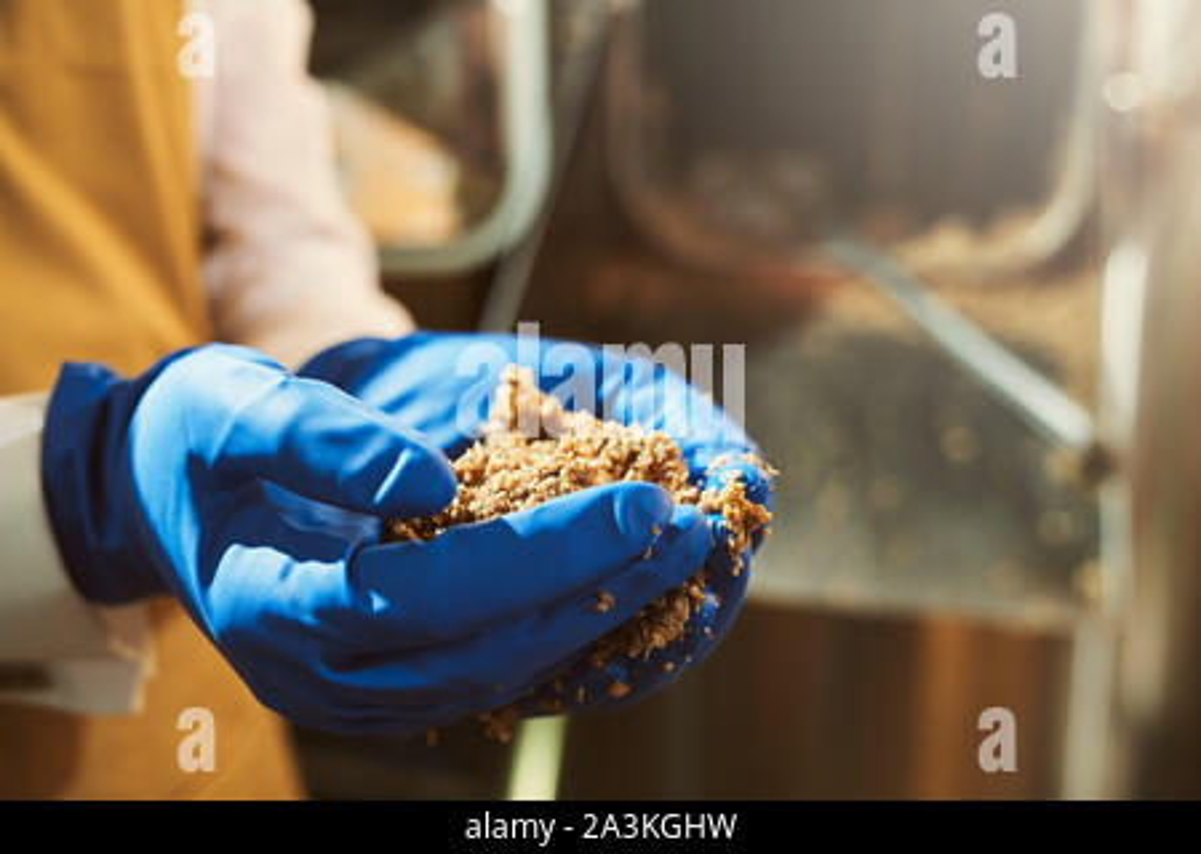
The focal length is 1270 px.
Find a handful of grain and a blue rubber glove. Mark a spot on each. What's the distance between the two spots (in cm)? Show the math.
Handful of grain: at (569, 465), depth ~ 41.6 cm
Blue rubber glove: at (316, 553), depth ~ 39.0 cm
Offset across the image ~ 8.2 cm
Depth offset = 41.6 - 39.0 = 2.6 cm
Straight-line distance = sqrt(offset across the image**2 + depth offset**2) = sqrt(8.2**2 + 2.6**2) = 8.6 cm
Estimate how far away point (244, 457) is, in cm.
38.4
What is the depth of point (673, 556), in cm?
38.5
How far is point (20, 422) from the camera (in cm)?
45.5
